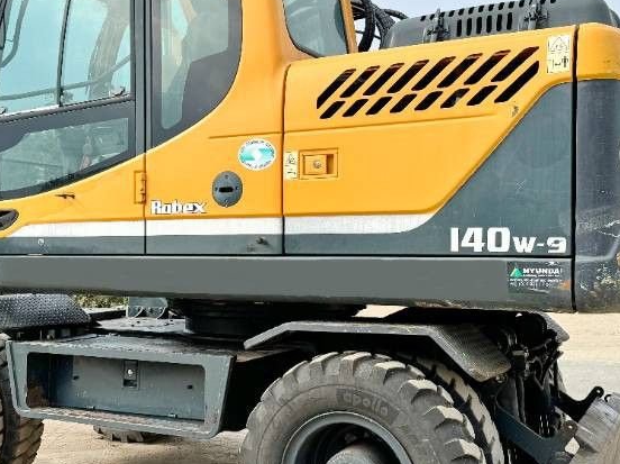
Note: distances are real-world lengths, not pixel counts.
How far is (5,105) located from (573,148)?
119 inches

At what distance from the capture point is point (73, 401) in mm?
4711

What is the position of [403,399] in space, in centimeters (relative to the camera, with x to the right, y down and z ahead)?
(38, 68, 358)

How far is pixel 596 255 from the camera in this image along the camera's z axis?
341 centimetres

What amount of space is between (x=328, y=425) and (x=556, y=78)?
170 cm

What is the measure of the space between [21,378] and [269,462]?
161 centimetres

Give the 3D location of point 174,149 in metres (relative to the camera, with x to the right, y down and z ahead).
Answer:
(-0.65, -0.39, 4.18)

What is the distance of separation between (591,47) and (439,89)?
59cm

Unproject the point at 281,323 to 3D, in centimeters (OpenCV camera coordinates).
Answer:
(-16, 50, 479)

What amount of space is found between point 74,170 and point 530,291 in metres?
2.37

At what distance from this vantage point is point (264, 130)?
3968mm

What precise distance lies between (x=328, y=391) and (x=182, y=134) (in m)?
1.40

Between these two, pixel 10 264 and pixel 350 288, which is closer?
pixel 350 288

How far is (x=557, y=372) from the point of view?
5236mm

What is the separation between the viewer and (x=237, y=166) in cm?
403

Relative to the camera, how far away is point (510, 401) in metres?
4.45

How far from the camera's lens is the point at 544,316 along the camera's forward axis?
493cm

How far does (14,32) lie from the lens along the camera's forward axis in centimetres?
478

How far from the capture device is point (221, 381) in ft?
13.4

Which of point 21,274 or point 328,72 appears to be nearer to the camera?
point 328,72

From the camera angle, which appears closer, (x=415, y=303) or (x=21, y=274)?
(x=415, y=303)
